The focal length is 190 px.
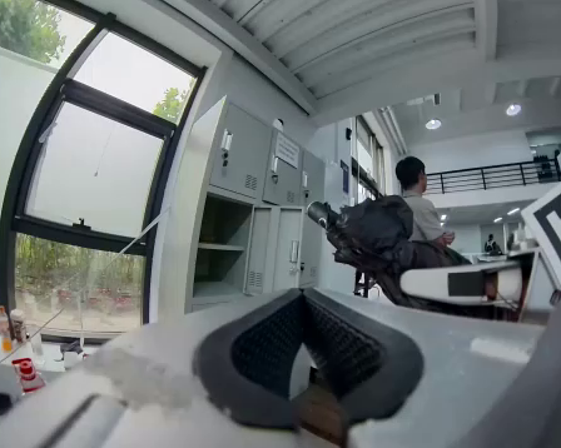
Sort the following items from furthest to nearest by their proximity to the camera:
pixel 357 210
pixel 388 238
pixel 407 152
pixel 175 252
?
pixel 407 152, pixel 175 252, pixel 357 210, pixel 388 238

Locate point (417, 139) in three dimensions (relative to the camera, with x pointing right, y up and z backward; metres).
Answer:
(4.289, 2.511, -4.625)

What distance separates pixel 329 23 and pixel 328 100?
824mm

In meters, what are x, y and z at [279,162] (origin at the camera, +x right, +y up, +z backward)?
(-0.006, 0.341, -1.002)

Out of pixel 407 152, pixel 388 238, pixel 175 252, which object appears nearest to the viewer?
pixel 388 238

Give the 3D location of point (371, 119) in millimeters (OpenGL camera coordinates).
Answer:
(2256, 2547, -3891)

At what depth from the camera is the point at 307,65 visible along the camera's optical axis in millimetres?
1396

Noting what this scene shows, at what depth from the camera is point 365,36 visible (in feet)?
3.171

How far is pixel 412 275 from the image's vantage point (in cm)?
15.5

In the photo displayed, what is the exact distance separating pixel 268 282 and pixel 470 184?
632.3 cm

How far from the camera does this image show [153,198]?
115.9 centimetres

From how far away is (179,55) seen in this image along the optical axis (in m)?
1.103

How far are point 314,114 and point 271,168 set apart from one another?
1320 mm

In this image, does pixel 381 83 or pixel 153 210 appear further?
pixel 381 83

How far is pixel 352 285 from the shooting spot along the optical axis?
5.485ft

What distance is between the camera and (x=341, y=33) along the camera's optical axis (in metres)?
0.990

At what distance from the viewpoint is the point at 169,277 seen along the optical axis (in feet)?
2.743

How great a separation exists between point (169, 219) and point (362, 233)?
1.019 m

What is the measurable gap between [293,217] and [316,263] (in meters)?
0.562

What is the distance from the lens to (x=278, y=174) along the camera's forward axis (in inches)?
39.22

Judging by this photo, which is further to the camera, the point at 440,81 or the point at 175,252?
the point at 440,81

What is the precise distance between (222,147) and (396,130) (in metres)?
5.498

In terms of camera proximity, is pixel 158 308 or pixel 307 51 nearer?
pixel 158 308
